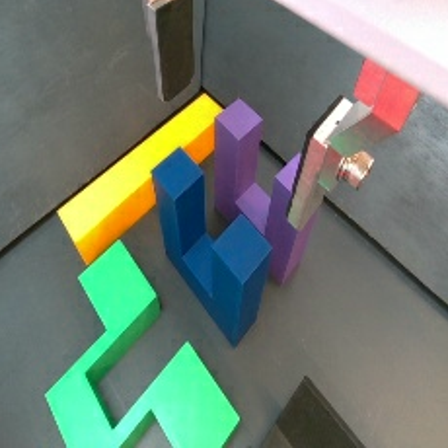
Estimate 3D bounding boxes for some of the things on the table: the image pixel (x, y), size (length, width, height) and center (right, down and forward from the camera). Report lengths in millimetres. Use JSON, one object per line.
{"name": "blue U-shaped block", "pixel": [226, 273], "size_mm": [100, 33, 101], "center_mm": [-13, 17, 264]}

